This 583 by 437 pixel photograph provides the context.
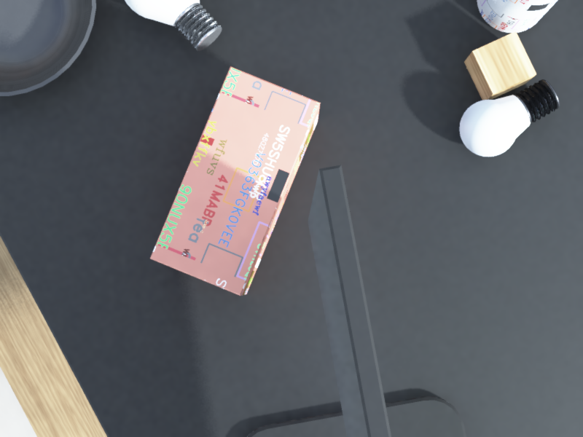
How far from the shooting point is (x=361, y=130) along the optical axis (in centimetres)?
73.3

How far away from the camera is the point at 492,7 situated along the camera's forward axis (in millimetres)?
702

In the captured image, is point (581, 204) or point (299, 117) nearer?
point (299, 117)

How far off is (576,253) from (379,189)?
0.516 ft

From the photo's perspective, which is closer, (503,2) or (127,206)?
(503,2)

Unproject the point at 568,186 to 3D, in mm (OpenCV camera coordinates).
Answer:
(211, -25, 729)

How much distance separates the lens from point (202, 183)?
652mm

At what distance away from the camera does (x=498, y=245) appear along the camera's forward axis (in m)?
0.73

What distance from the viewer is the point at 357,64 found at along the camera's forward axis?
0.74 m

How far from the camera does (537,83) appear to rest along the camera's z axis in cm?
70.8

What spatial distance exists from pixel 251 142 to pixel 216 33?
0.10 meters

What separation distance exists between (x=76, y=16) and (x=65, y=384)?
3.109ft

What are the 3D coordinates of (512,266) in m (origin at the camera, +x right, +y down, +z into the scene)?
(0.168, 0.037, 0.726)

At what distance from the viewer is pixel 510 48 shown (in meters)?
0.70

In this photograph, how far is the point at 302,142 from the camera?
0.65 m

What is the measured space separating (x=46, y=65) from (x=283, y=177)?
0.698 ft
